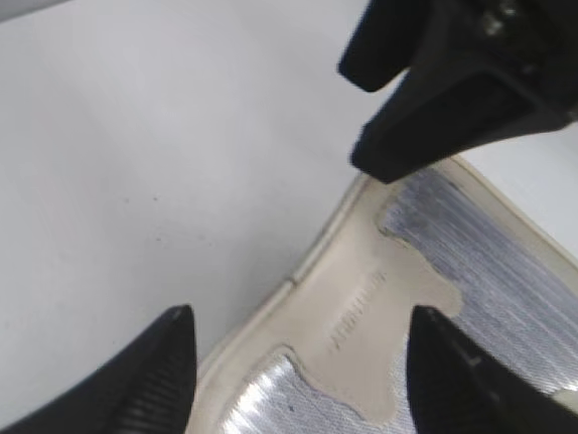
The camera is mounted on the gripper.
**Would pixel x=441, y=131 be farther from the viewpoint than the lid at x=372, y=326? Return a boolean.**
False

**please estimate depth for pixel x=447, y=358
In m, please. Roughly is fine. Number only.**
0.09

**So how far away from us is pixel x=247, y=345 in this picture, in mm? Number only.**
192

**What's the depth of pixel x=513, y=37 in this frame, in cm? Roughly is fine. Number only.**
13

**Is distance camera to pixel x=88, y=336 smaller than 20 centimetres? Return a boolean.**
False

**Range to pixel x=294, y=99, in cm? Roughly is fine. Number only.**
42

